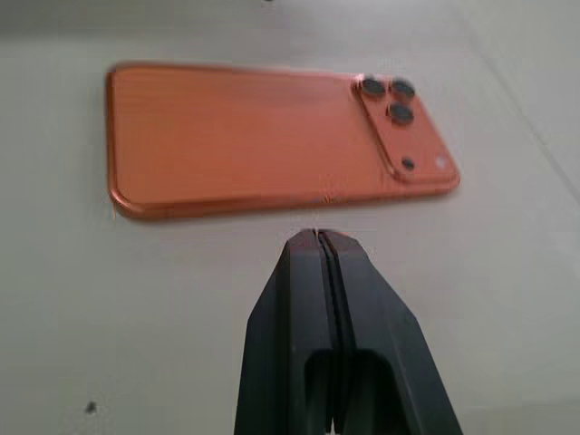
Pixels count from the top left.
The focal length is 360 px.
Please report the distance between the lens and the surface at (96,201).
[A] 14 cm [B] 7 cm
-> [A]
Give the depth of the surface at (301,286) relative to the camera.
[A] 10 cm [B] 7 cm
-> [B]
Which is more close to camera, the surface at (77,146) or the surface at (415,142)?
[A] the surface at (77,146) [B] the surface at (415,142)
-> [A]
